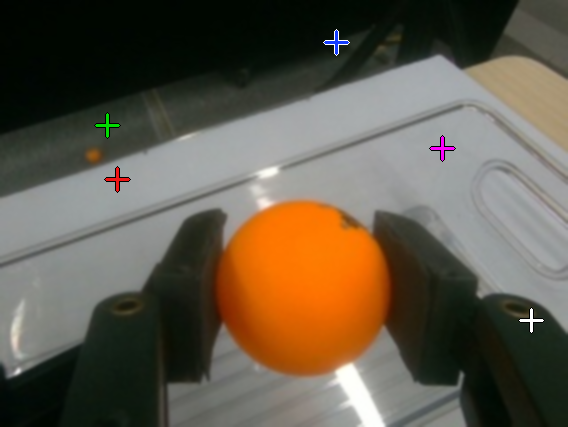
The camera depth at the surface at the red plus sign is 24.7 centimeters.
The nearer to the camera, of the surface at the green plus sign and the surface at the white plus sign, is the surface at the white plus sign.
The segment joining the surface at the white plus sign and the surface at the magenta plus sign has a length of 14.7 centimeters.
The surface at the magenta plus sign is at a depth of 19.7 centimeters.
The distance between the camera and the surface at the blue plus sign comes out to 150.8 centimeters.
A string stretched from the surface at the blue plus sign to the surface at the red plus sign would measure 144.9 centimeters.
